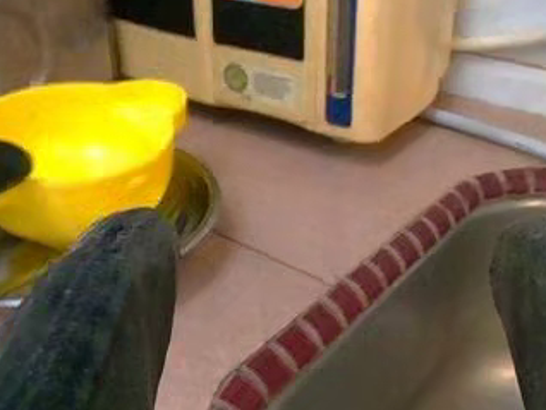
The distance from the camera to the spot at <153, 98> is 38.2 centimetres.
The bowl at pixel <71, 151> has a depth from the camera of 38.2 centimetres.
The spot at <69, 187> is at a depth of 30.9 centimetres.
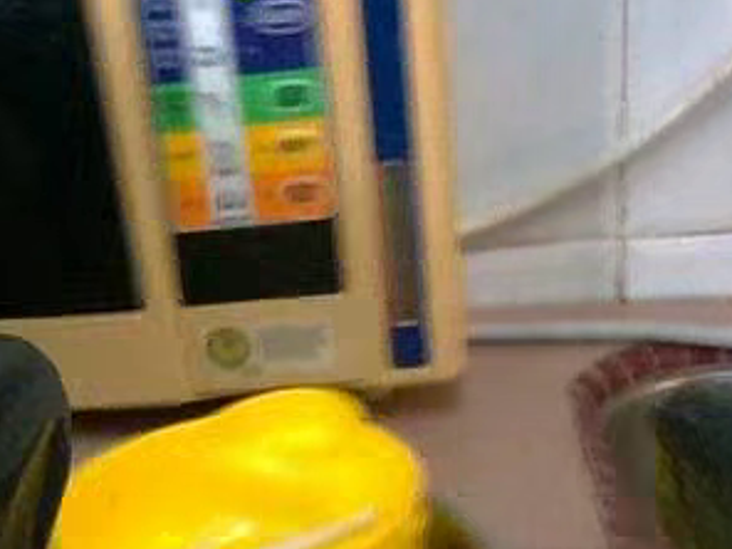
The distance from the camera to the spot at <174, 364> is 43.2 centimetres.
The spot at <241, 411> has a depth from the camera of 33.5 centimetres.
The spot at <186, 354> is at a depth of 43.0 centimetres.
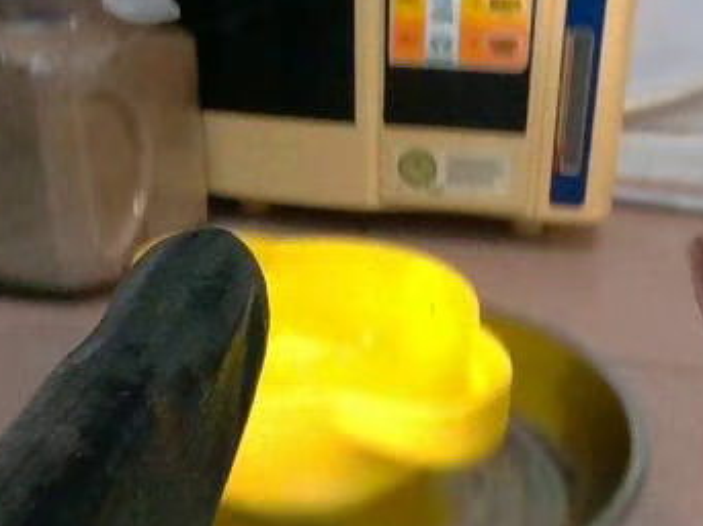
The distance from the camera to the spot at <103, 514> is 6.5 centimetres.
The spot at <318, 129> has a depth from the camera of 42.6 centimetres.
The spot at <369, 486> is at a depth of 21.7 centimetres.
